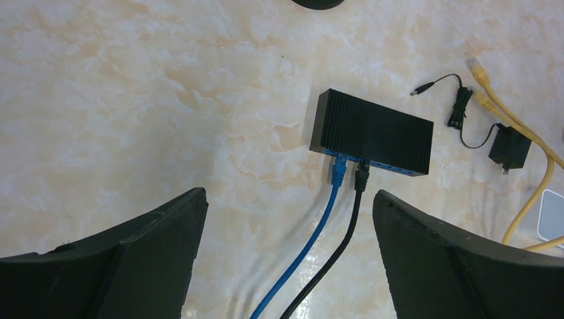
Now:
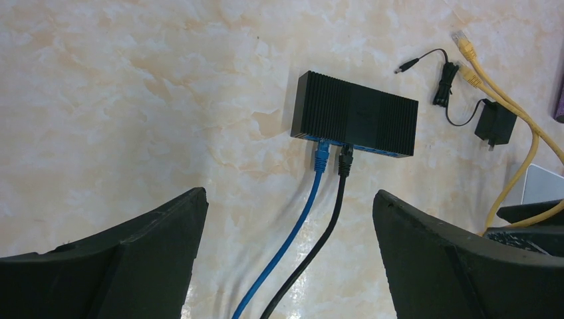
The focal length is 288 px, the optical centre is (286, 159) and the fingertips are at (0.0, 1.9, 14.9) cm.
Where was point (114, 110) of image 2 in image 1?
[147, 117]
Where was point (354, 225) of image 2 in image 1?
[369, 241]
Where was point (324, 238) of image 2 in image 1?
[339, 251]
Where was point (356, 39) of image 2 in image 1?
[375, 62]
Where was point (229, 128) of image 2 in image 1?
[252, 139]
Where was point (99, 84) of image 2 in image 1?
[135, 92]
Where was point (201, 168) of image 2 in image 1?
[223, 175]
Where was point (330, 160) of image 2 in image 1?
[346, 175]
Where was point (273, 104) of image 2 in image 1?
[294, 118]
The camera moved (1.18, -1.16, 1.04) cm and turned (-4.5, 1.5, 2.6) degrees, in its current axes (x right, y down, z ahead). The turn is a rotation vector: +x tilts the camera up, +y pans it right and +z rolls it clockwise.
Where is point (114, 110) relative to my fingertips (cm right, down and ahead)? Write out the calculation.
Match in image 1: (147, 117)
Lens distortion: small
Corrected for the turn = (147, 117) rotated by (4.5, -1.5, -2.6) degrees = (133, 100)
Shift in x = 133 − 114 = 19 px
Pixels from centre = 133 − 286 = -153 px
Depth = (focal length × move right − pixels from centre × move ahead) / shift = (288 × 1.18 − (-153) × 1.04) / 19 = (339.84 − (-159.12)) / 19 = 498.96 / 19 = 26.3 cm
Right of the camera ≈ -15.9 cm
Down from the camera ≈ -4.5 cm
From the fingertips = (right, down, depth) − fingertips = (-15.9, -4.5, 26.3) − (0.0, 1.9, 14.9) = (-15.9, -6.4, 11.4) cm
Between the fingers? no
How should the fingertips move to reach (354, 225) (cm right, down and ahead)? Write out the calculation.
Match in image 1: (369, 241)
Lens distortion: small
Corrected for the turn = (369, 241) rotated by (4.5, -1.5, -2.6) degrees = (362, 213)
Shift in y = 213 − 225 = -12 px
Pixels from centre = 213 − 159 = 54 px
Depth = (focal length × move down − pixels from centre × move ahead) / shift = (288 × (-1.16) − 54 × 1.04) / (-12) = (-334.08 − 56.16) / (-12) = -390.24 / (-12) = 32.5 cm
Right of the camera = (x − centre x) × depth / focal length = (354 − 286) × 32.5 / 288 = 7.7 cm
Down from the camera = (y − centre y) × depth / focal length = (225 − 159) × 32.5 / 288 = 7.4 cm
From the fingertips = (right, down, depth) − fingertips = (7.7, 7.4, 32.5) − (0.0, 1.9, 14.9) = (7.7, 5.5, 17.6) cm
Between the fingers? no
